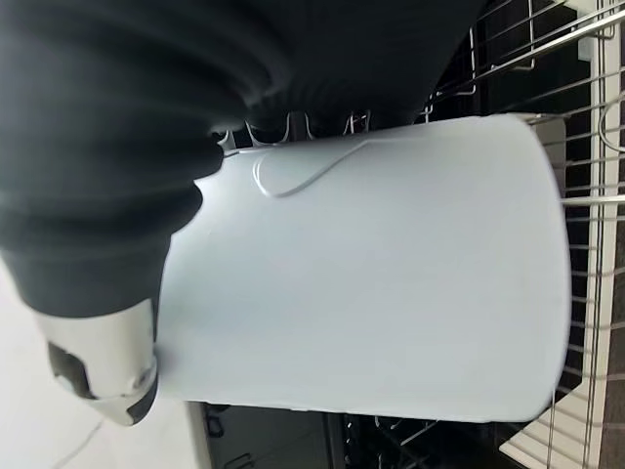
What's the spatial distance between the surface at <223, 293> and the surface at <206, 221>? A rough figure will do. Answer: around 23mm
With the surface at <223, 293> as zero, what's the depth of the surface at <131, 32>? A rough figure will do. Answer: around -51mm
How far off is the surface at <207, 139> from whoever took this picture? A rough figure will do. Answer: around 60mm
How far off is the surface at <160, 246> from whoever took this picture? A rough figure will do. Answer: around 64mm
